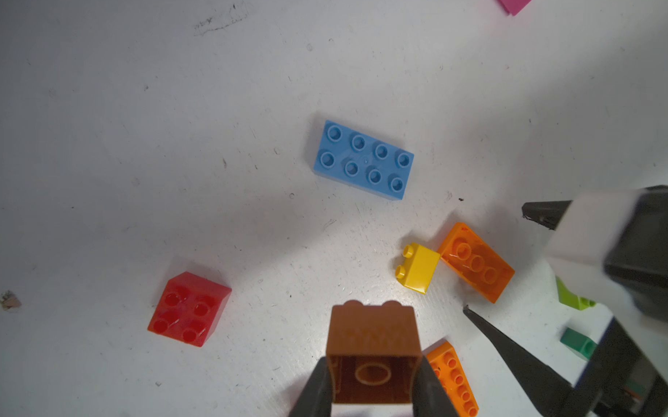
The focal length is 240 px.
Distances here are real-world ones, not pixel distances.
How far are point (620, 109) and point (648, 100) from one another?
3.6 cm

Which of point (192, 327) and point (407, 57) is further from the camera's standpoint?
point (407, 57)

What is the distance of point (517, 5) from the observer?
0.606 feet

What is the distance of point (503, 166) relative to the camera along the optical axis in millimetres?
197

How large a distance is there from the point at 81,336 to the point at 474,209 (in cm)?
29.2

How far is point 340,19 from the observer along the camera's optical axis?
0.18 meters

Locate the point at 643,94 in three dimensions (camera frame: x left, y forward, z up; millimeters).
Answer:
(-296, 207, 104)

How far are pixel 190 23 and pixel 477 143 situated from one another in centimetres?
21.9

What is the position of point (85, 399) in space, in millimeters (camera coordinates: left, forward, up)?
(163, 173, -118)

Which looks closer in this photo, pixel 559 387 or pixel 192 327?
pixel 559 387

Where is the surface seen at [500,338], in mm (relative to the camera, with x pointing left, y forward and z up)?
(-108, 143, -79)

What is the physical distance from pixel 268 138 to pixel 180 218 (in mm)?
78

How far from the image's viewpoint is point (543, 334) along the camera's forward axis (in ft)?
0.67

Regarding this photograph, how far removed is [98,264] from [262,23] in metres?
0.18

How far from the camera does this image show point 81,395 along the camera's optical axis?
17.2cm

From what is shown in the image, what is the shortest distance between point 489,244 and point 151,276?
10.15 inches

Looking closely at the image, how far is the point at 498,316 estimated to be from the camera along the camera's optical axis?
0.20m

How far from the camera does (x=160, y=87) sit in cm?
17.3

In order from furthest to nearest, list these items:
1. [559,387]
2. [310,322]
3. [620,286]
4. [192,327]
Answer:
[310,322], [192,327], [559,387], [620,286]

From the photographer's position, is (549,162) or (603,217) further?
(549,162)

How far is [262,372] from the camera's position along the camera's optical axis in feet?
0.60

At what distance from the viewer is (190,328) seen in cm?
16.1

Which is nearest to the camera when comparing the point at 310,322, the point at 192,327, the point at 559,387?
the point at 559,387
